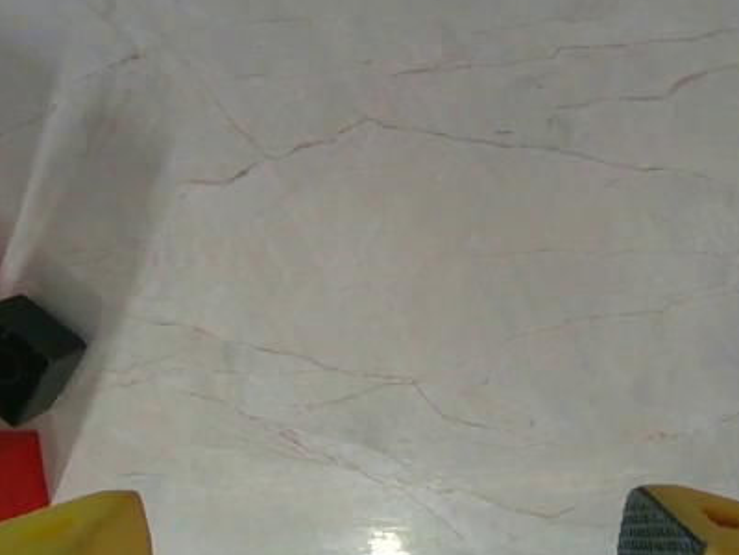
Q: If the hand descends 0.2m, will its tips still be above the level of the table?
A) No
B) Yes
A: A)
